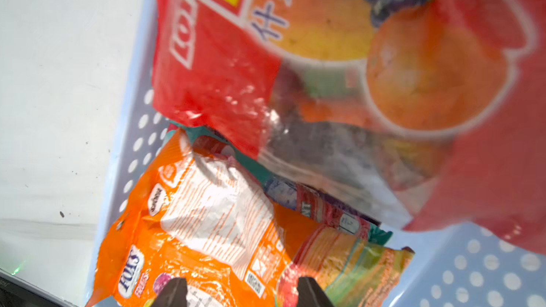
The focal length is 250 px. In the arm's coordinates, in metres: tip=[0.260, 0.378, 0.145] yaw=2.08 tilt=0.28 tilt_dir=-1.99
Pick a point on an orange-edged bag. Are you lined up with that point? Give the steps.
Orange-edged bag: pixel (200, 227)
Spot straight below the gripper: (255, 235)
Error right in the picture ≈ -0.031 m
Error up in the picture ≈ -0.001 m
Picture right, in the arm's axes = (cos(yaw), sin(yaw)) = (cos(2.08), sin(2.08)) = (-0.487, 0.873)
Picture up, in the arm's axes = (-sin(yaw), cos(yaw)) = (-0.873, -0.487)
Move = error right × picture right + error up × picture up = -0.031 × (-0.487, 0.873) + (-0.001) × (-0.873, -0.487) = (0.016, -0.027) m
New position = tip + move = (0.260, 0.378) + (0.016, -0.027) = (0.276, 0.351) m
Length of the move = √(0.016² + (-0.027)²) = 0.031 m
Lined up (within 0.02 m)? 0.031 ≥ 0.02, so no
